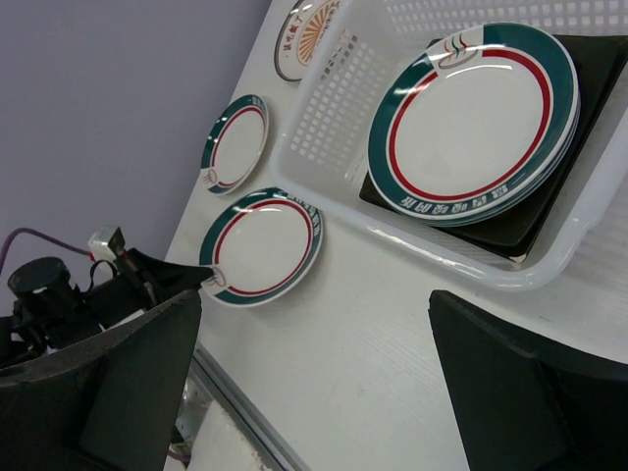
What's the distance to the dark square plate at (549, 196) from the camera position? In inches, please. A rough figure will do. Number only.
12
Can you tell how far the point at (474, 439) is from the camera? In inches, please. A rough figure will do. Number only.
4
Where along the depth axis is the point at (175, 391), counting from the camera? In inches, please. A rough figure will do. Number only.
5
Give me the depth of the point at (466, 112). In inches, please. A rough figure will do. Number only.
15
